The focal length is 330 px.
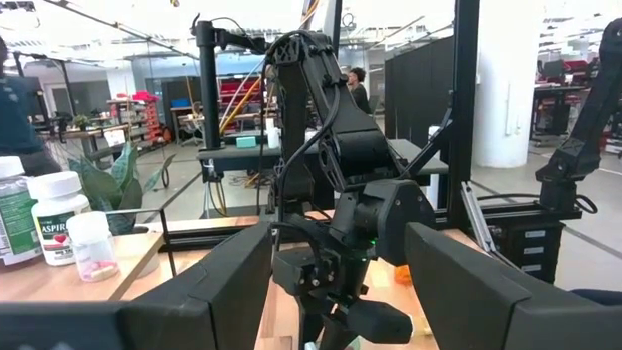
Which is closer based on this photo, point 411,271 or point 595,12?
point 411,271

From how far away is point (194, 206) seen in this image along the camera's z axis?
335.3cm

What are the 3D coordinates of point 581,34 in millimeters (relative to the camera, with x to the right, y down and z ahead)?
(3340, -1738, 3994)

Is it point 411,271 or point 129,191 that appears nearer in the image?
point 411,271

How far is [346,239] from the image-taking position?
340 mm

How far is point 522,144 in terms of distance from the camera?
3.782 metres

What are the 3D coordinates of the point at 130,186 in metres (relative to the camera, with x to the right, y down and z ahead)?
(-0.314, 0.020, 0.561)

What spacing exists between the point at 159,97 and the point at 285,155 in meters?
4.528

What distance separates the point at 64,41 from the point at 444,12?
4.902 m

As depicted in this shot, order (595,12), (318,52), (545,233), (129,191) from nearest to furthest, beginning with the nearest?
(318,52) < (129,191) < (545,233) < (595,12)

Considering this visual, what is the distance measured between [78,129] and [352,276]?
14.451 ft

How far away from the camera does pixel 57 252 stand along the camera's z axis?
1.105ft

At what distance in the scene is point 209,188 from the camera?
1160 mm

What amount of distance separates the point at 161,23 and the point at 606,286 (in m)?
5.068

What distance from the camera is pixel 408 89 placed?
4118 millimetres

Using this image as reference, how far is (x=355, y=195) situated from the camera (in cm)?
33.8

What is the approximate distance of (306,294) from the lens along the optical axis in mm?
336

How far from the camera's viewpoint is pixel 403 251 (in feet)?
0.927

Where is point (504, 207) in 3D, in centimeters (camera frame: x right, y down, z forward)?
(44.9, 7.6, 74.9)

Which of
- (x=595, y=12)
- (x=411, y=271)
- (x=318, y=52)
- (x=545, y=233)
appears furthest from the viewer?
(x=595, y=12)

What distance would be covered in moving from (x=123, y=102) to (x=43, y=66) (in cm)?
100.9

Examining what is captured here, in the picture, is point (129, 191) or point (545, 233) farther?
point (545, 233)

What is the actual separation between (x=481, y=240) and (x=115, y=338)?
69.0cm
